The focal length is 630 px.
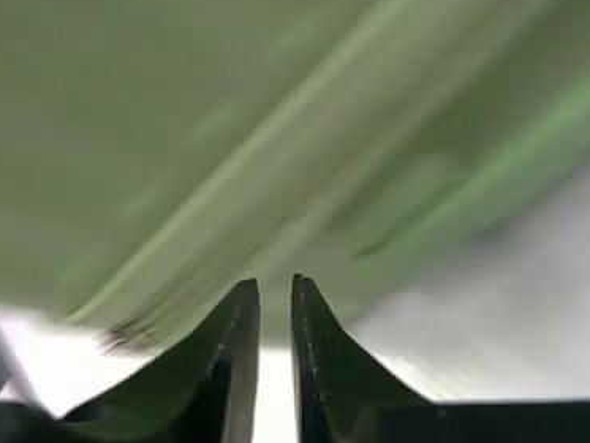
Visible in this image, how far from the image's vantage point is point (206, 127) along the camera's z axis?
0.460ft

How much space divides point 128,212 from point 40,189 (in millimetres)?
22

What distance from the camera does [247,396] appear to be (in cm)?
12.5

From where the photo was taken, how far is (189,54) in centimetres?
12.5

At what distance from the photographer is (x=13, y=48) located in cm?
11.2

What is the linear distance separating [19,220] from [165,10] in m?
0.06

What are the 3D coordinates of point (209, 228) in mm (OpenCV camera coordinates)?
(-22, 2, 162)

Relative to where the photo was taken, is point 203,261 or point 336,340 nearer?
point 336,340

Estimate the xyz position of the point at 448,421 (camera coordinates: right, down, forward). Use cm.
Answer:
(0.8, 1.1, 3.4)

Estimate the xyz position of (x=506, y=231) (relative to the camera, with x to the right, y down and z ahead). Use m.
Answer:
(0.091, 0.004, 0.269)

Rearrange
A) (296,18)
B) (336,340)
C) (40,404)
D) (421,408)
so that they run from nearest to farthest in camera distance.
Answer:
(421,408) < (336,340) < (296,18) < (40,404)

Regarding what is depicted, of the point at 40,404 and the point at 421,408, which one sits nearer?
the point at 421,408

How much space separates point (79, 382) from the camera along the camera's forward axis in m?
0.44

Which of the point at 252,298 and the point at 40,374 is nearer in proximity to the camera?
the point at 252,298

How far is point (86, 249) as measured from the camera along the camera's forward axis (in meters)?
0.16

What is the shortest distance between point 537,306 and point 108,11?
20.7 cm

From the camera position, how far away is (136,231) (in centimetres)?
15.9

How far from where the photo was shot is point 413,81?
0.486 ft

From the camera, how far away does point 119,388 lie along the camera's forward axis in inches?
3.33

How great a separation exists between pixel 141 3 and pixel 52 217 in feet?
0.19

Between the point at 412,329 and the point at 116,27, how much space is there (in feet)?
0.69

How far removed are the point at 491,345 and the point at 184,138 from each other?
0.18 m

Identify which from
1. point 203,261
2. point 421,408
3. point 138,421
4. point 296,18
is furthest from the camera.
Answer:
point 203,261
